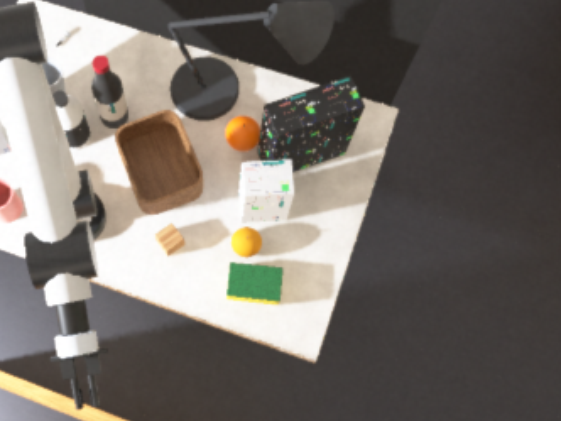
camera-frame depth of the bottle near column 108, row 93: 1.53 meters.
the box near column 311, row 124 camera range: 1.46 meters.
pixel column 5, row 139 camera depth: 1.57 meters.
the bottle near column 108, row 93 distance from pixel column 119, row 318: 0.93 meters.
